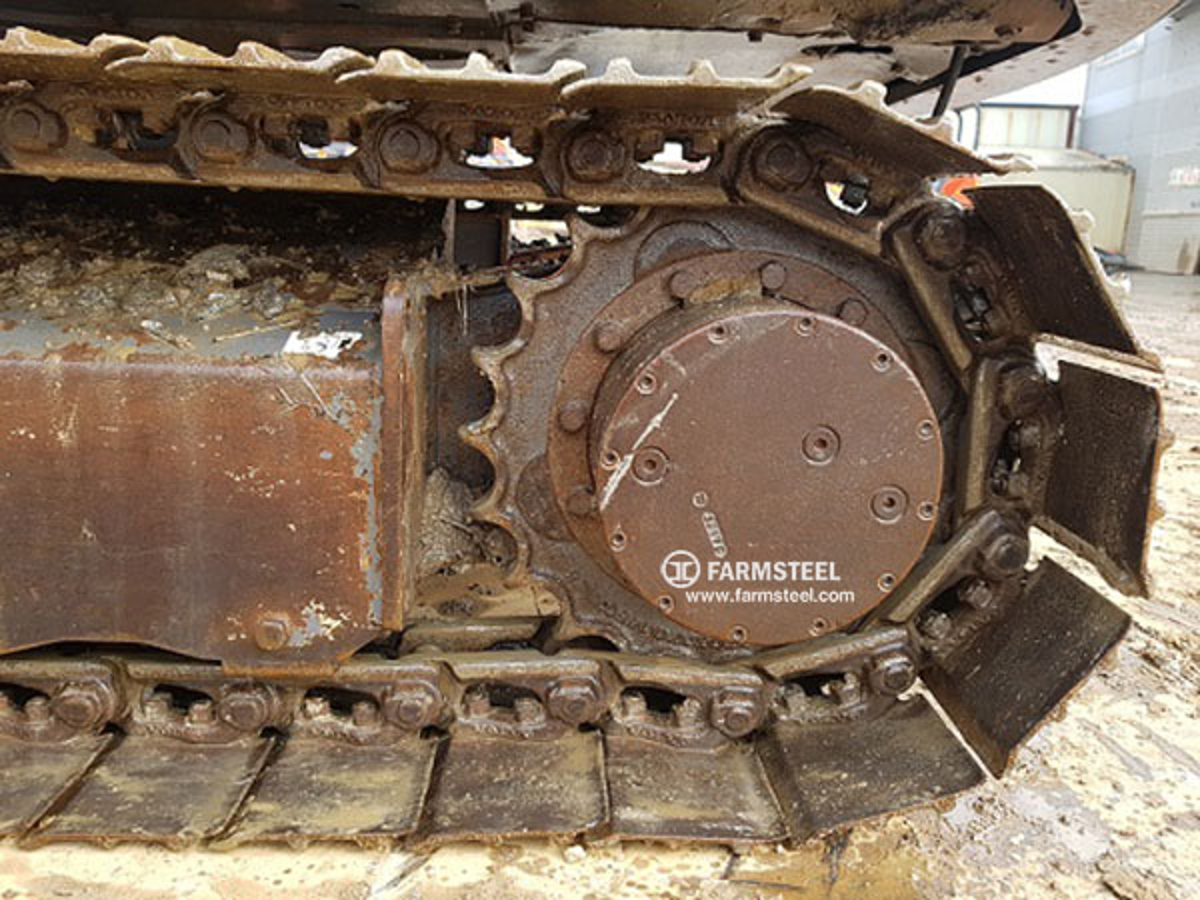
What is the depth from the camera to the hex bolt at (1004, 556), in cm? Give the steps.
Edge pixels: (980, 556), (1028, 556)
True size parallel to the image plane ≈ 5.5 cm
Size in the image = 1028 - 980 = 48 px
Focal length ≈ 900 px
Distance = focal length * true size / size in the image = 900 * 5.5 / 48 = 103.1 cm
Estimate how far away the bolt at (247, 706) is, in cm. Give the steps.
Edge pixels: (218, 709), (269, 709)
True size parallel to the image plane ≈ 6.0 cm
Size in the image = 269 - 218 = 51 px
Distance = focal length * true size / size in the image = 900 * 6.0 / 51 = 105.9 cm
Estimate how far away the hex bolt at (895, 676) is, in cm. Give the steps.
Edge pixels: (866, 676), (917, 676)
True size parallel to the image plane ≈ 5.9 cm
Size in the image = 917 - 866 = 51 px
Distance = focal length * true size / size in the image = 900 * 5.9 / 51 = 104.1 cm
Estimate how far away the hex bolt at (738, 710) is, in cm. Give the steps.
Edge pixels: (709, 712), (766, 712)
True size parallel to the image plane ≈ 6.7 cm
Size in the image = 766 - 709 = 57 px
Distance = focal length * true size / size in the image = 900 * 6.7 / 57 = 105.8 cm
